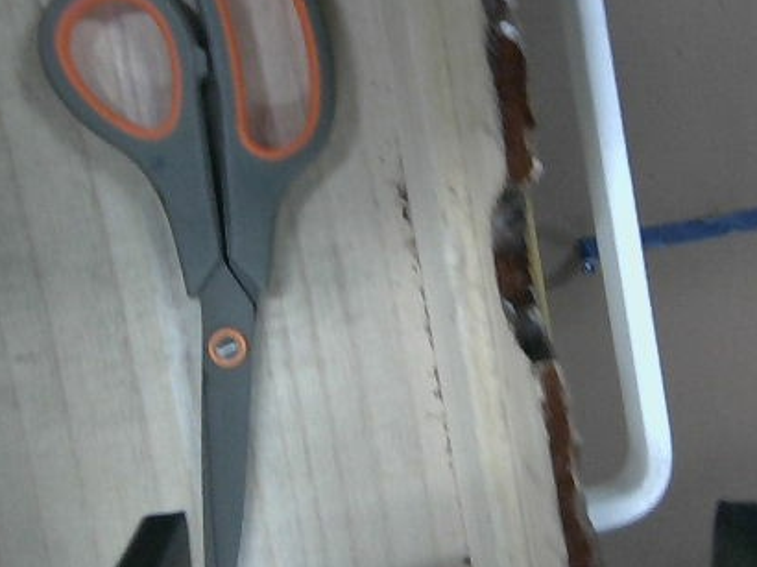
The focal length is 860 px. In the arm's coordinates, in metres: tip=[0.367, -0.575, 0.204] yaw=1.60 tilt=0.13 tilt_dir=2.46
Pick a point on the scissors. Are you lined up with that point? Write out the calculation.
Scissors: at (220, 176)
Spot straight below the gripper: (395, 406)
Error right in the image ≈ -0.049 m
Error up in the image ≈ 0.070 m
Image right, in the arm's axes = (cos(yaw), sin(yaw)) = (cos(1.60), sin(1.60)) = (-0.029, 1.000)
Image up, in the arm's axes = (-sin(yaw), cos(yaw)) = (-1.000, -0.029)
Move = error right · image right + error up · image up = -0.049 · (-0.029, 1.000) + 0.070 · (-1.000, -0.029) = (-0.069, -0.051) m
Target = tip + move = (0.367, -0.575) + (-0.069, -0.051) = (0.298, -0.626) m
Distance to move = √((-0.069)² + (-0.051)²) = 0.086 m
Lined up (within 0.02 m)? 0.086 ≥ 0.02, so no
